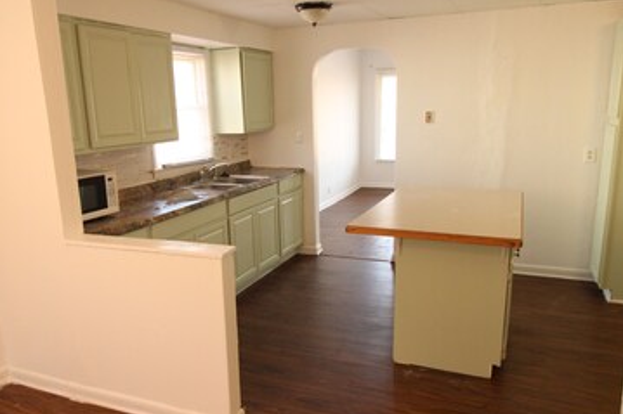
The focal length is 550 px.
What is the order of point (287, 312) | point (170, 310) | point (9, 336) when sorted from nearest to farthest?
point (170, 310) < point (9, 336) < point (287, 312)

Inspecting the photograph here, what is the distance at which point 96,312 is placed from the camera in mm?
2765

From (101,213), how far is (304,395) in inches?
65.3

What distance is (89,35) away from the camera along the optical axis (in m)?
3.17

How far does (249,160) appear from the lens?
5654 mm

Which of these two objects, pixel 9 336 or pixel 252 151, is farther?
pixel 252 151

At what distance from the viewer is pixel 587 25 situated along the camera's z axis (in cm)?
447

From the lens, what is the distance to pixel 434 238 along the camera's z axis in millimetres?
2886

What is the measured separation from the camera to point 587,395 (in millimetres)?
2923

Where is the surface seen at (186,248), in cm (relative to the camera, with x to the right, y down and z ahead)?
(-59, 20, 256)

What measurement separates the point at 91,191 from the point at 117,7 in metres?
1.19

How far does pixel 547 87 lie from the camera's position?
4648 mm

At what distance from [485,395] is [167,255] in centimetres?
183

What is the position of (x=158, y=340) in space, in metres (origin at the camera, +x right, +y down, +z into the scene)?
(-0.76, 0.66, 2.65)

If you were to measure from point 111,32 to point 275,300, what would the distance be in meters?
2.25

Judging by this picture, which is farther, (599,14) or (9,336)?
(599,14)

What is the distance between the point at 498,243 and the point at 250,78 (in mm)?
2994

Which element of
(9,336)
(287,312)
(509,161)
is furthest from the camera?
(509,161)

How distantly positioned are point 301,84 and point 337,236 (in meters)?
1.88

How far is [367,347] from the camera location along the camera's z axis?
3.51 m

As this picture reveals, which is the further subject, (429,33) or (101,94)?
(429,33)

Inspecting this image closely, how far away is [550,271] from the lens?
16.0ft

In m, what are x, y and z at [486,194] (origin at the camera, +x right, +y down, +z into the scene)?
(1.25, -0.08, 4.00)
